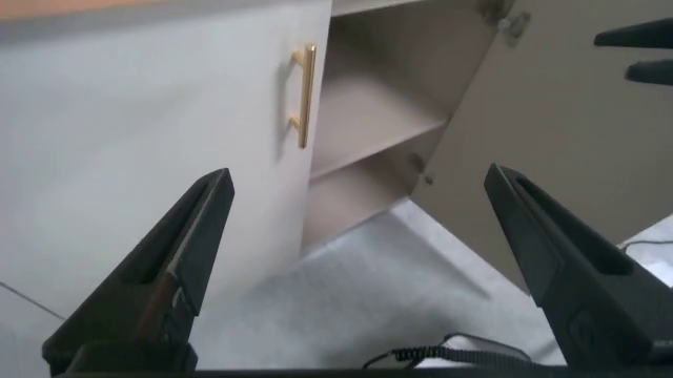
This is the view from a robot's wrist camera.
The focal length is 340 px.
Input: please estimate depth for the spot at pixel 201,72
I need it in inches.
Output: 12.4in
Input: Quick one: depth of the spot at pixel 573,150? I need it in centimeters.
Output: 59.0cm
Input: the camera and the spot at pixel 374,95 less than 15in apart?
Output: no
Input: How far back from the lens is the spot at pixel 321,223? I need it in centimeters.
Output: 89.7cm
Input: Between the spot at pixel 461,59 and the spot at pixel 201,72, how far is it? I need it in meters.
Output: 0.548m
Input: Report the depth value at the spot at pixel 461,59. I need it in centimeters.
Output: 68.4cm
